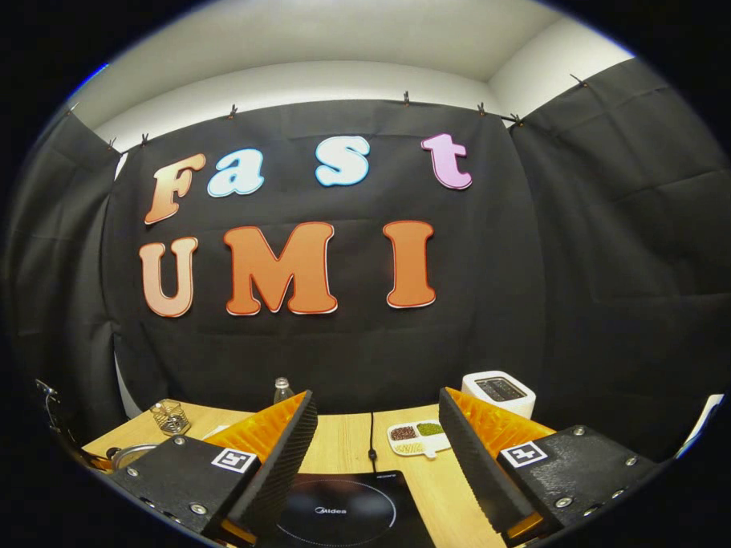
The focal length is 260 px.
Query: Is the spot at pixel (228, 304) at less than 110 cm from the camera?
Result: yes
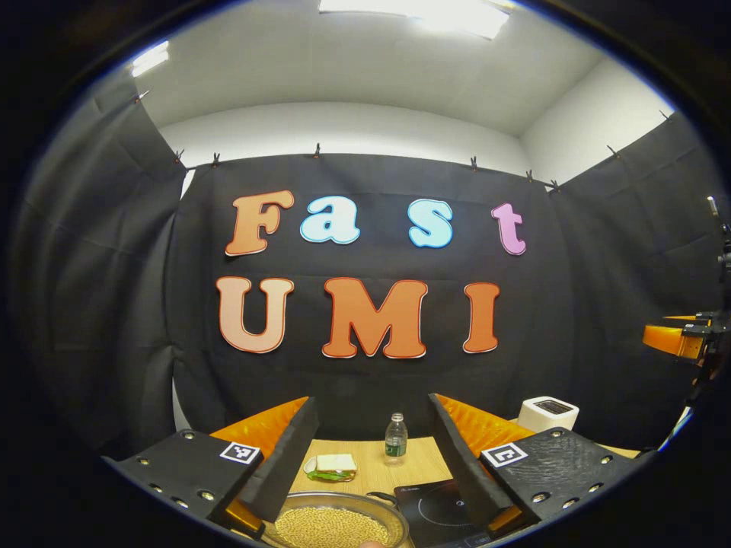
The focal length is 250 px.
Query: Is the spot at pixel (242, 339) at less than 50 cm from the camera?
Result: no
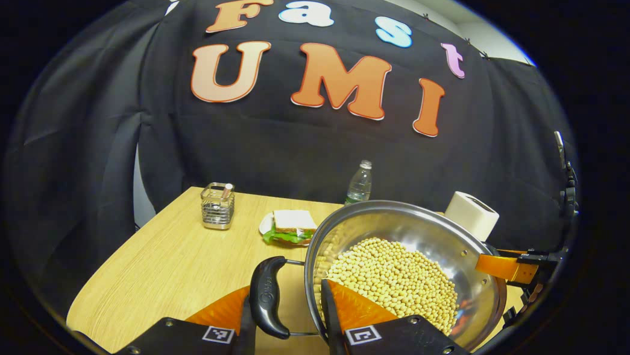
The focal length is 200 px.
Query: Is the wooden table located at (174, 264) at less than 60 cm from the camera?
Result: yes
